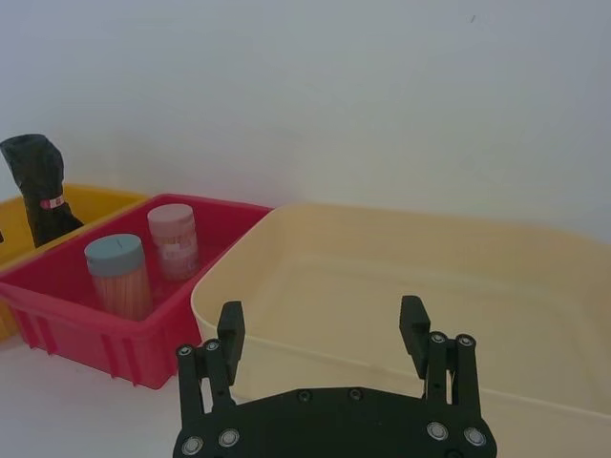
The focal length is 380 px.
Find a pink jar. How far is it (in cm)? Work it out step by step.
Pixel: (170, 221)
Opposite edges: (168, 204), (182, 279)
Size in pixels = sqrt((182 - 168)**2 + (279 - 204)**2) = 76 px
True size ~ 8.8 cm
Distance = focal length * true size / size in pixels = 380 * 8.8 / 76 = 44.0 cm
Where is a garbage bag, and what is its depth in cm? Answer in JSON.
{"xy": [34, 161], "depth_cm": 40.2}
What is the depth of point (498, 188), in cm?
40.4
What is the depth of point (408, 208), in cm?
44.1
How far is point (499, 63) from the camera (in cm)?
35.7
